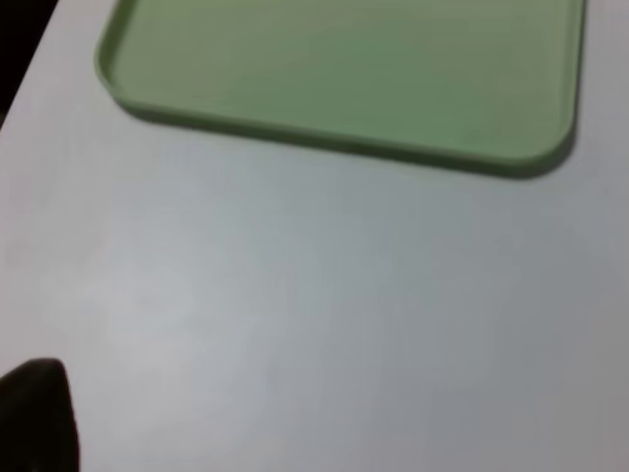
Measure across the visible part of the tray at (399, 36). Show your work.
Physical size ~ 24.8 cm
Edge pixels: (109, 22), (579, 46)
Apparent size = sqrt((579 - 109)**2 + (46 - 22)**2) = 471 px
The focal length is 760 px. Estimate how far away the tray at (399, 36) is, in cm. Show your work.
Depth = focal length * physical size / apparent size = 760 * 24.8 / 471 = 40.0 cm
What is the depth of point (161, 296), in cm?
34.6
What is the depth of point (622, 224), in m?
0.35
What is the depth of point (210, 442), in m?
0.32
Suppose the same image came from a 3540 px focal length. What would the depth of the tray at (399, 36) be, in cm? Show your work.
Depth = focal length * physical size / apparent size = 3540 * 24.8 / 471 = 186.4 cm
